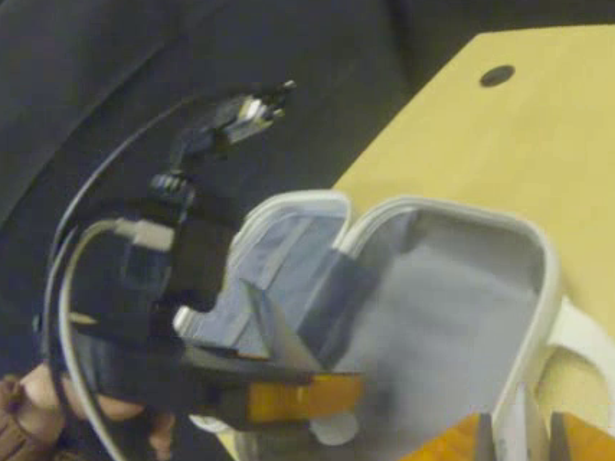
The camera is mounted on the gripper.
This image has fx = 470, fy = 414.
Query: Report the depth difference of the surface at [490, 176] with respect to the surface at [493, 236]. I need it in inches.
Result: around 5.4in
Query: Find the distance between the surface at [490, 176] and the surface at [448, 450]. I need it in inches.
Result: around 15.9in
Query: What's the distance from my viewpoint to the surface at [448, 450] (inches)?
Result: around 4.7in
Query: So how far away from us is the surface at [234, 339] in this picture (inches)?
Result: around 18.7in
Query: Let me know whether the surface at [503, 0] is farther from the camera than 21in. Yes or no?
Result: yes
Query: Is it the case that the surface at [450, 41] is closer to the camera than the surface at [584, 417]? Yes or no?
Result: no
